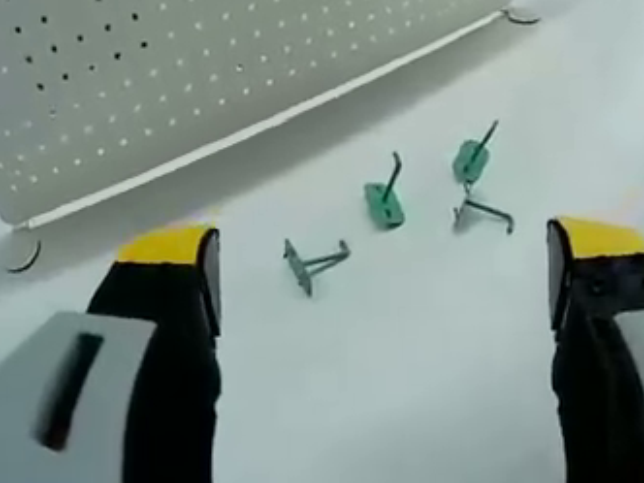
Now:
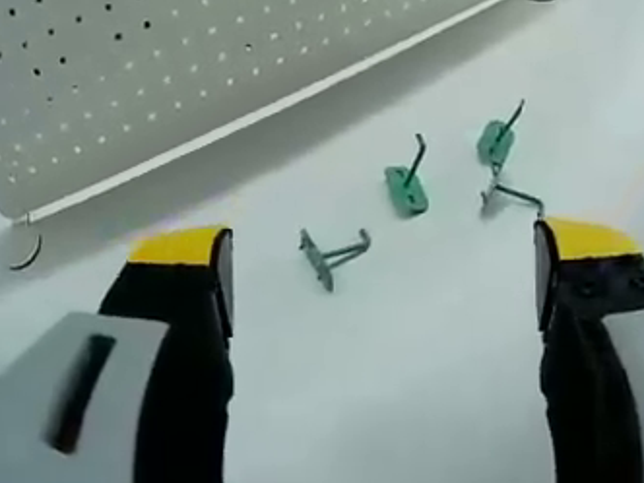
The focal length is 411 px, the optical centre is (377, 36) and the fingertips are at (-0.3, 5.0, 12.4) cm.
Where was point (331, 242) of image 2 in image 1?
[312, 250]
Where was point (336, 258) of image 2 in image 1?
[316, 266]
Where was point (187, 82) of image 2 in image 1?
[181, 100]
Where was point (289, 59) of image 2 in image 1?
[278, 80]
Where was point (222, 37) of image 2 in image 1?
[214, 59]
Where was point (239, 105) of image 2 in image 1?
[229, 123]
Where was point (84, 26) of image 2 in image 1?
[85, 44]
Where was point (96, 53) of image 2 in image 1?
[96, 70]
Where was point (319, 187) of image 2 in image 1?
[301, 202]
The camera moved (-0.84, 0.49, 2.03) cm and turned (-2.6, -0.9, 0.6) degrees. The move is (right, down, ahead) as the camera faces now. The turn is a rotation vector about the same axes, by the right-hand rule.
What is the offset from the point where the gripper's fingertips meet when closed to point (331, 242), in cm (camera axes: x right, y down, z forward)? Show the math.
Same point in image 1: (312, 250)
Lens distortion: too large to triangulate
Depth: about 24.6 cm
Right of the camera: about -3.0 cm
Down from the camera: about 13.6 cm
Offset = (right, down, depth) - fingertips = (-3.0, 13.6, 24.6) - (-0.3, 5.0, 12.4) = (-2.7, 8.6, 12.2) cm
Between the fingers? no
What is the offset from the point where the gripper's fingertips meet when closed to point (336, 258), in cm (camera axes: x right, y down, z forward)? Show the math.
Same point in image 1: (316, 266)
Lens distortion: too large to triangulate
Depth: about 23.3 cm
Right of the camera: about -2.6 cm
Down from the camera: about 14.1 cm
Offset = (right, down, depth) - fingertips = (-2.6, 14.1, 23.3) - (-0.3, 5.0, 12.4) = (-2.3, 9.1, 10.9) cm
Between the fingers? no
